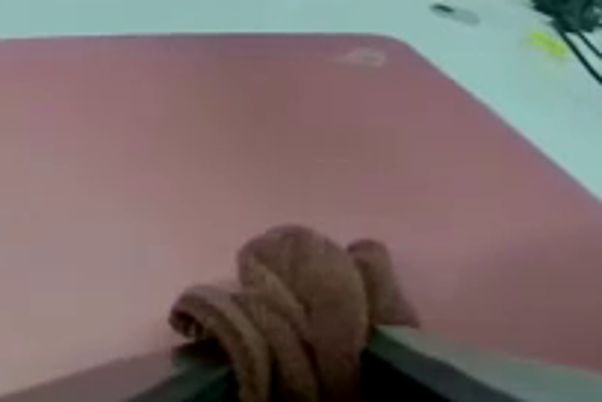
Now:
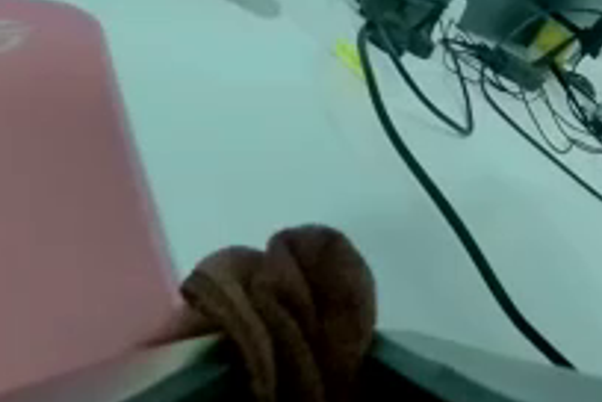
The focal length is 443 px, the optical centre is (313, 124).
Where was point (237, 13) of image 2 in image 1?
[451, 25]
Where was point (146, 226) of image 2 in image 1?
[511, 133]
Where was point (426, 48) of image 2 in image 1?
[591, 25]
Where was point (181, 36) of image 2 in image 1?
[446, 44]
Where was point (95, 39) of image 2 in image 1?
[412, 51]
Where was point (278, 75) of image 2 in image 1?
[509, 59]
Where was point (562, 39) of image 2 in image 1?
out of view
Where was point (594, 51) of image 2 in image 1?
out of view
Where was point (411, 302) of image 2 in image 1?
out of view
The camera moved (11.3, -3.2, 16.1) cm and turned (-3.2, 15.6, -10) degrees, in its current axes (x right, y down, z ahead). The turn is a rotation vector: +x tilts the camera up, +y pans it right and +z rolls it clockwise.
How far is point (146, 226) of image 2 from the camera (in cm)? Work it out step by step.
In image 1: (511, 133)
Lens distortion: too large to triangulate
Depth by eye ≈ 15.5 cm
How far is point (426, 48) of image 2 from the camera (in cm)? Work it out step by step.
In image 1: (591, 25)
Lens distortion: too large to triangulate
Depth by eye ≈ 39.7 cm
